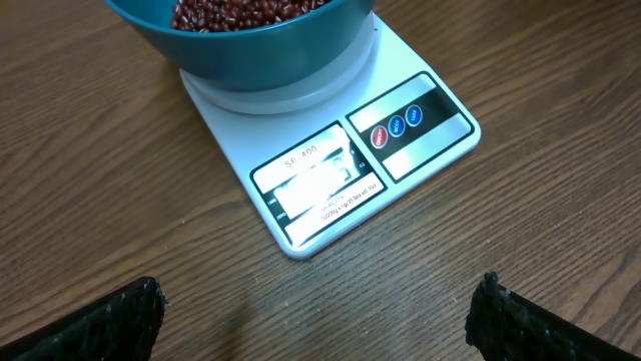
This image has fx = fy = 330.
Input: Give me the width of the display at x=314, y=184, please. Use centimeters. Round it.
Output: Roughly 7 centimeters
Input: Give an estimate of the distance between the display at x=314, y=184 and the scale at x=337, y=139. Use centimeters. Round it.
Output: Roughly 3 centimeters
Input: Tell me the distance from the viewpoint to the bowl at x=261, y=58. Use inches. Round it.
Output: Roughly 6 inches
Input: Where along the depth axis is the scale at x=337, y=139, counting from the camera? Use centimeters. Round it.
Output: Roughly 21 centimeters
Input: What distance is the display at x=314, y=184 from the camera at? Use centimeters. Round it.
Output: Roughly 20 centimeters
